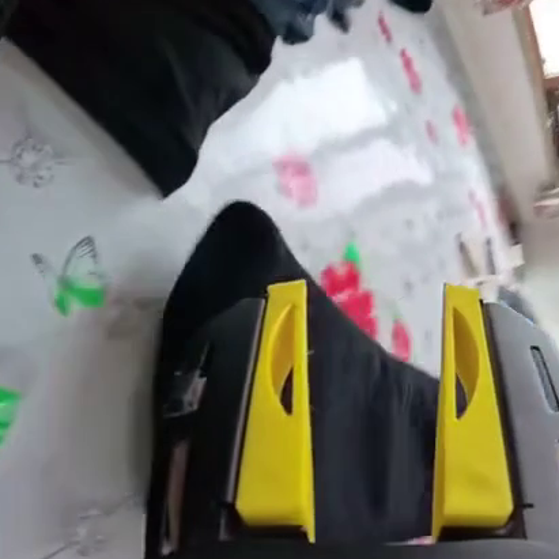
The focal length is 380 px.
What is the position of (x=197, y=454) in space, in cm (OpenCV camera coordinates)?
(-1.8, 3.5, 7.5)

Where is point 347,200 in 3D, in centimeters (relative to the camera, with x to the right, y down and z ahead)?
(8.8, -10.6, 50.0)

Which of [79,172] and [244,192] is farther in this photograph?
[244,192]

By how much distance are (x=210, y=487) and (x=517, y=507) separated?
0.058m

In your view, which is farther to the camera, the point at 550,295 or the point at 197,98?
the point at 550,295

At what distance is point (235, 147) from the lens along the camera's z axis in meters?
0.355

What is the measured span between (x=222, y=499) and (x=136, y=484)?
0.657 ft

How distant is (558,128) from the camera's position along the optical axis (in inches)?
59.15

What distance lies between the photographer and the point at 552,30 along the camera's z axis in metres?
1.153

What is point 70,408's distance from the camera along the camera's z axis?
0.677ft

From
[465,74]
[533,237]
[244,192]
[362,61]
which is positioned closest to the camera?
[244,192]

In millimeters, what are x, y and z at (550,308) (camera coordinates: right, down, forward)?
(1470, 156, 1732)

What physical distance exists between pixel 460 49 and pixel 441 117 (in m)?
0.529

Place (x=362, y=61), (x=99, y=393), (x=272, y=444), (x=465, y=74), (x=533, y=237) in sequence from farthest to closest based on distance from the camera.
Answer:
(x=533, y=237) → (x=465, y=74) → (x=362, y=61) → (x=99, y=393) → (x=272, y=444)

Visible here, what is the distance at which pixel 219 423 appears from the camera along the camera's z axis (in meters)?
0.079

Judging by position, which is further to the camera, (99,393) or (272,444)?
(99,393)

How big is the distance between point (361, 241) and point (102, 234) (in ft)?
1.153

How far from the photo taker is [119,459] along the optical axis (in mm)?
220

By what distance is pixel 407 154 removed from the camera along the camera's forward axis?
2.364ft

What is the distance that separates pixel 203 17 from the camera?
23.2cm

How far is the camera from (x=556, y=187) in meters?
1.662

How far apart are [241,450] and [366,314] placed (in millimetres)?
428

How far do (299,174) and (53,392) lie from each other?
0.326 meters
